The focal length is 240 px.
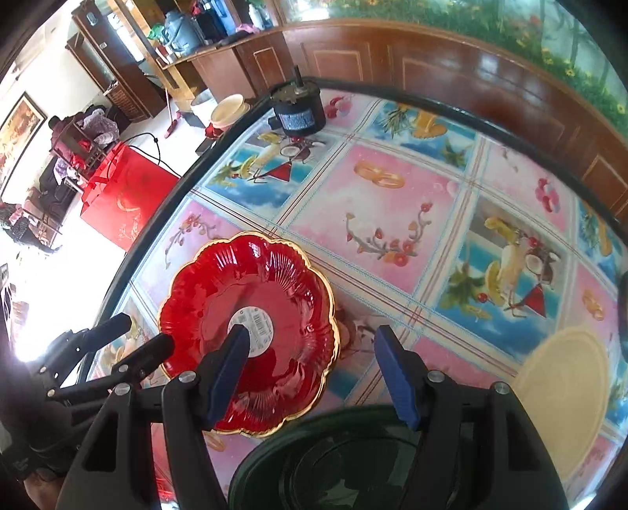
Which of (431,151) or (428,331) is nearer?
(428,331)

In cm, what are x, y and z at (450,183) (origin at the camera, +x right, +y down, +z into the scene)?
(13.7, -8.1, 20.1)

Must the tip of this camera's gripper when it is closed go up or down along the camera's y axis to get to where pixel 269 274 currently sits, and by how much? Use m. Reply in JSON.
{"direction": "up", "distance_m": 0.029}

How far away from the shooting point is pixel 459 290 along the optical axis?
0.546 feet

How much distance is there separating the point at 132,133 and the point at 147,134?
707mm

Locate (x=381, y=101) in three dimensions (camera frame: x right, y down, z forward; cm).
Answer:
(9.4, -22.3, 26.2)

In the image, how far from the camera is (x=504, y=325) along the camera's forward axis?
14.6 cm

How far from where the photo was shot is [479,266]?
16.8cm

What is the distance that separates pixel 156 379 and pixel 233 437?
106mm

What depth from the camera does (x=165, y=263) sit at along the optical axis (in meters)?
0.246

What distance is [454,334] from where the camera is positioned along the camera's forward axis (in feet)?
0.512

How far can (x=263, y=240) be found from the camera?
19.1 cm

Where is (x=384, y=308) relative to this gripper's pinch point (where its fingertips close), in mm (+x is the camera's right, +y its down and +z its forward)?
(55, -4, 47)

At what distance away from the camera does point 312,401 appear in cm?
13.6

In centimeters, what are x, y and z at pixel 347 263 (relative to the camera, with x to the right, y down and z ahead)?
(2.9, -0.2, 19.7)

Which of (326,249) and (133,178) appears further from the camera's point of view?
(133,178)

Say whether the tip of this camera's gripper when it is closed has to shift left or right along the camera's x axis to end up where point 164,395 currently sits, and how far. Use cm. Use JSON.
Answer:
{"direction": "left", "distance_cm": 5.0}

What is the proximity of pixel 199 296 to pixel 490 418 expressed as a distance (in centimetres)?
22.5

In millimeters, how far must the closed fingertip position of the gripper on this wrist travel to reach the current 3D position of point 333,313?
32

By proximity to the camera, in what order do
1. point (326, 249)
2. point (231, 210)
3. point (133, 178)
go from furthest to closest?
point (133, 178)
point (231, 210)
point (326, 249)

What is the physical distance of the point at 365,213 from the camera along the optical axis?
0.210 meters

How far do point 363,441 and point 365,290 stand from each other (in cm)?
11.6

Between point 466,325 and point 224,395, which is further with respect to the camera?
point 466,325

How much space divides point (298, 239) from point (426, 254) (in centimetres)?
11.1

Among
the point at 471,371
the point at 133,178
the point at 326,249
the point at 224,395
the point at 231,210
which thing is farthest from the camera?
the point at 133,178

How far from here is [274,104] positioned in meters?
0.239

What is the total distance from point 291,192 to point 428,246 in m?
0.141
